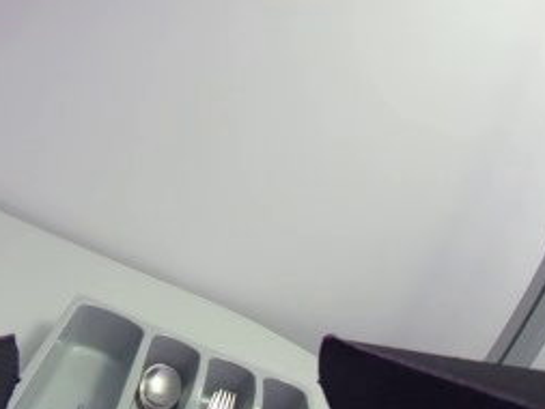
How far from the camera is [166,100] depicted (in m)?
0.73

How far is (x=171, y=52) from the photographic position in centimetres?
71.3

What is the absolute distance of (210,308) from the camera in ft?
2.49

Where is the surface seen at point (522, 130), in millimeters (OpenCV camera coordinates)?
(463, -135, 809)

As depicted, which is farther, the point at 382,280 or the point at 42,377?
the point at 382,280

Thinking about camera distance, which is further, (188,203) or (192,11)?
(188,203)

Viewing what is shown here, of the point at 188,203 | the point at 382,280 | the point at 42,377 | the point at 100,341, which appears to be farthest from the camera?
the point at 382,280

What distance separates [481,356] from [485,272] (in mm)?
182

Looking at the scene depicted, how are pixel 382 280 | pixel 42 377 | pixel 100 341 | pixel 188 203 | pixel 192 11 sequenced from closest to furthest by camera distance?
pixel 42 377 < pixel 100 341 < pixel 192 11 < pixel 188 203 < pixel 382 280

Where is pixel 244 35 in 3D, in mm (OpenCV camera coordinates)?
(-36, -259, 721)

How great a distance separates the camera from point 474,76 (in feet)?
2.55

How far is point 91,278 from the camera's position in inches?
25.84

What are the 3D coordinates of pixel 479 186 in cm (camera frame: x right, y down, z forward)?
(37.2, -3.4, 82.3)

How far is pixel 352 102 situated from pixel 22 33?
1.760 feet

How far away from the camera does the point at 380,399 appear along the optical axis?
78 mm

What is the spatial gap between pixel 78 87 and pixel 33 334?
16.03 inches

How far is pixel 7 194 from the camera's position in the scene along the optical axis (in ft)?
2.39

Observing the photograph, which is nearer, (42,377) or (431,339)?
(42,377)

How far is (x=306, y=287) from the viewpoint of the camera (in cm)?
82.7

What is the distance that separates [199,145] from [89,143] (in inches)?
6.86

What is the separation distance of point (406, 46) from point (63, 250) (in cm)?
63.5

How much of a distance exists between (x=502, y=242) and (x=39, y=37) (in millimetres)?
879

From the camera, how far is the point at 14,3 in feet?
2.16
